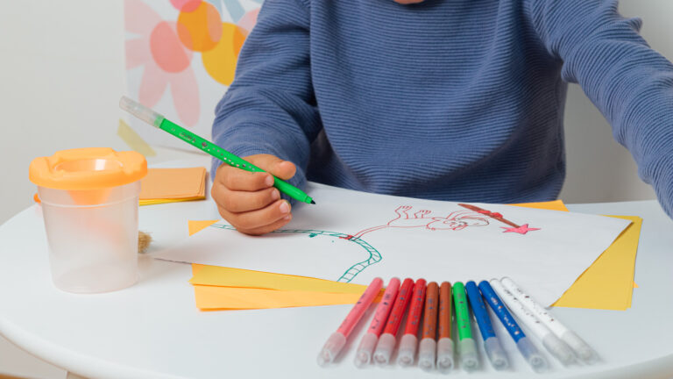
| the green marker seen at [205, 146] estimated length | 16.7 cm |
| the yellow construction paper seen at [311, 288] estimated length | 30.2 cm |
| the orange cup lid seen at [88, 168]–the yellow construction paper seen at [311, 288] distance | 17.5 cm |
